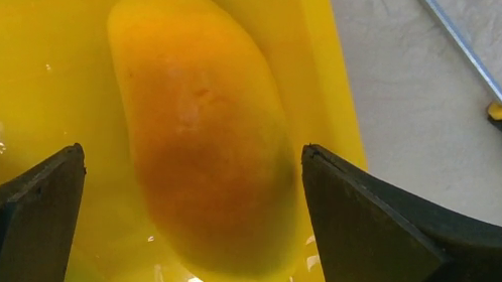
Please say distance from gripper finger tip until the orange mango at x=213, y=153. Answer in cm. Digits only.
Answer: 1.2
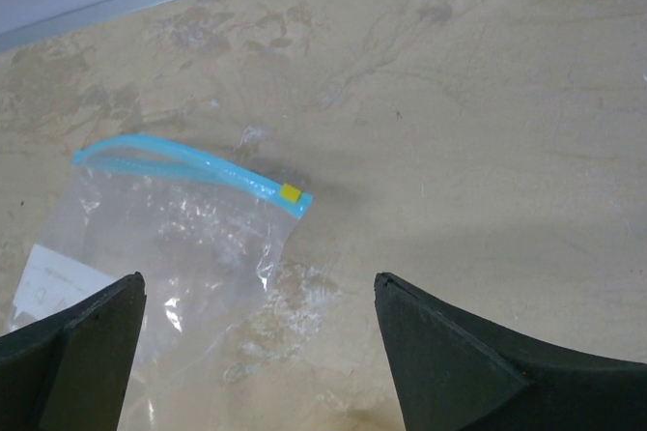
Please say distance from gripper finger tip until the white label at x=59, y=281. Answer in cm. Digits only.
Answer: 15.9
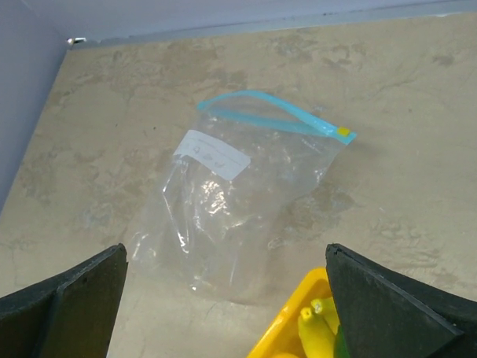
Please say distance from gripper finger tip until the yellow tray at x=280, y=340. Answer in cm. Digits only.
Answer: 23.2
